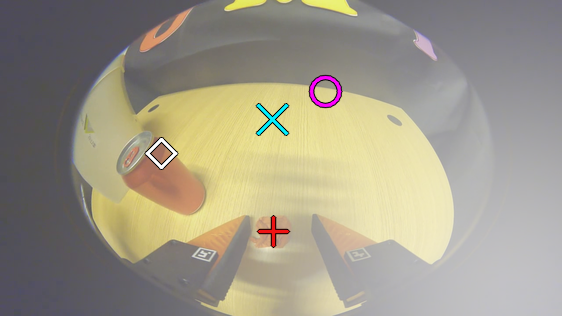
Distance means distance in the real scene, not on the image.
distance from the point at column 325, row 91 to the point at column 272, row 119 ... 243 mm
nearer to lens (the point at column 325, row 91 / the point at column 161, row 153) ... The point at column 161, row 153
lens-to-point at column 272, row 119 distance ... 273 mm
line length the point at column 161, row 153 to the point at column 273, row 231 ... 142 mm
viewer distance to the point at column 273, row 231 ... 138 mm
